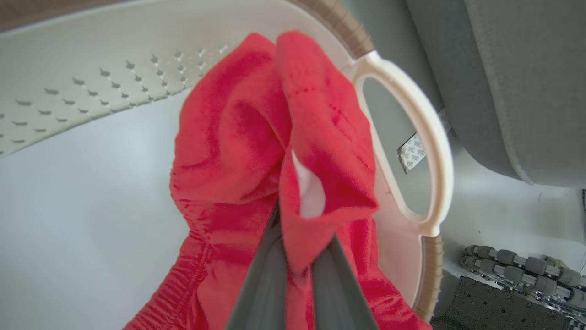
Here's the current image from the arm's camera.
(1) Which one is less deep in the scene, point x=165, y=158 or point x=486, y=132?
Solution: point x=165, y=158
(2) For the log: distance between point x=165, y=158 and point x=116, y=192? In meters, please.
Solution: 0.042
(3) From the camera's point of view, is point x=116, y=192 more than 0.07 m away?
Solution: Yes.
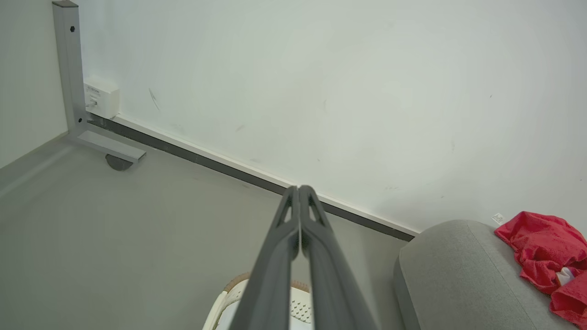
(4) Which one is less deep in the scene, point x=522, y=95 or point x=100, y=279?
Solution: point x=100, y=279
(5) For the log: distance between point x=332, y=128 and point x=100, y=279? In meters, please.
Solution: 0.676
(6) From the camera's point of view, is point x=454, y=261 more than 0.34 m away?
Solution: Yes.
